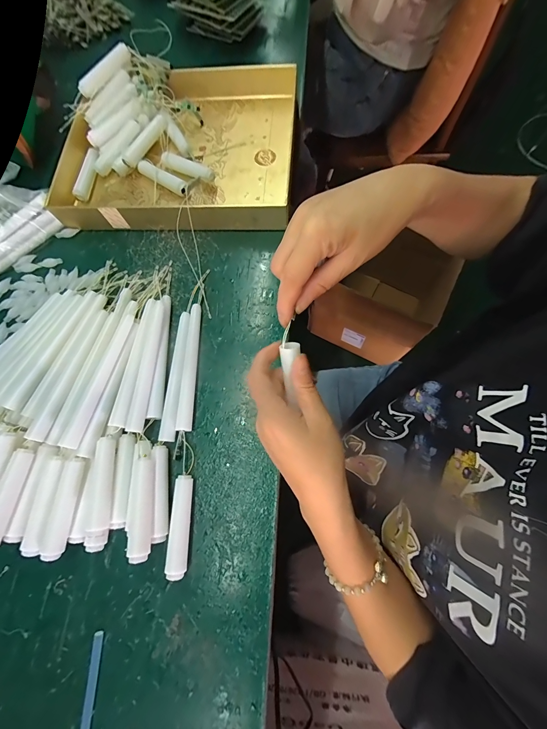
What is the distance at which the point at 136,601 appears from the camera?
0.283 meters

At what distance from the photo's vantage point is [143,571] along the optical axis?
0.292 m

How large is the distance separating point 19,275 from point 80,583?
1.239ft

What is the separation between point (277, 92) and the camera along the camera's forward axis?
44.3 centimetres

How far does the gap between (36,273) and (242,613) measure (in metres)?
0.468

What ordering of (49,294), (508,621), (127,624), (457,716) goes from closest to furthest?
(508,621) → (457,716) → (127,624) → (49,294)

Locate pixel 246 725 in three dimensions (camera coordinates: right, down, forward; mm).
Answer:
(-23, 313, 255)

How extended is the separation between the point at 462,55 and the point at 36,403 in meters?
0.997

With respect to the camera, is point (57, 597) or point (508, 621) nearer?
point (508, 621)

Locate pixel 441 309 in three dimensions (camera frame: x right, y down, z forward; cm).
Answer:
(40.9, -13.5, 71.6)

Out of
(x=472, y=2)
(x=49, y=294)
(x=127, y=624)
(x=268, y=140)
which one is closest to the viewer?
(x=127, y=624)

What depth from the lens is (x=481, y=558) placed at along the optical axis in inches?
7.63

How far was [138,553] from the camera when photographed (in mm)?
266

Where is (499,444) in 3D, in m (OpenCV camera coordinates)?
(0.161, 0.057, 0.210)

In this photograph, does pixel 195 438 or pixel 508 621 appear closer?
pixel 508 621

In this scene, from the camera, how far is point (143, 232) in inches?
15.85

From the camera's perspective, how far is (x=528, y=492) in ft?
0.569

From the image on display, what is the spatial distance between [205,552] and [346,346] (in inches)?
36.56

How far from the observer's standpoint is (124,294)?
0.348 m

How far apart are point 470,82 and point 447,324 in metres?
0.754

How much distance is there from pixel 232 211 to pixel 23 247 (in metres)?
0.286

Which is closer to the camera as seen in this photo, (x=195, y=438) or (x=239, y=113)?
(x=195, y=438)

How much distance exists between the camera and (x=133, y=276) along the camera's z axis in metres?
0.374
